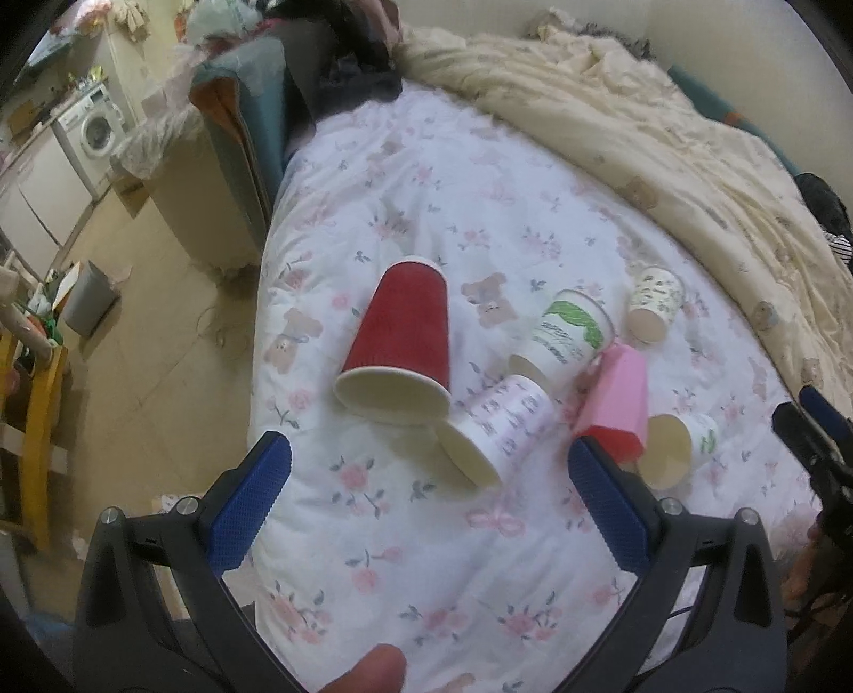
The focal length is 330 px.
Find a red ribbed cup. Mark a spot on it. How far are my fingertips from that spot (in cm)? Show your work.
Where the fingertips would meet: at (428, 427), depth ≈ 13.1 cm
Red ribbed cup: at (400, 346), depth ≈ 21.6 cm
Ahead = object depth - fingertip depth = 21.6 - 13.1 = 8.5 cm
Right of the fingertips ≈ -1.9 cm
Down from the fingertips ≈ -3.2 cm
Distance = √(ahead² + right² + down²) = √(8.5² + (-1.9)² + (-3.2)²) = 9.3 cm
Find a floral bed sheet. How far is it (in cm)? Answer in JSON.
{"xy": [426, 533], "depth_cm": 21.8}
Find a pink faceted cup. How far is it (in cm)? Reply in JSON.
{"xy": [618, 405], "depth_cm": 22.8}
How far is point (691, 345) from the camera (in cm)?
32.3
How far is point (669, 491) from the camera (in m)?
0.238
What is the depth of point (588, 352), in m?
0.252
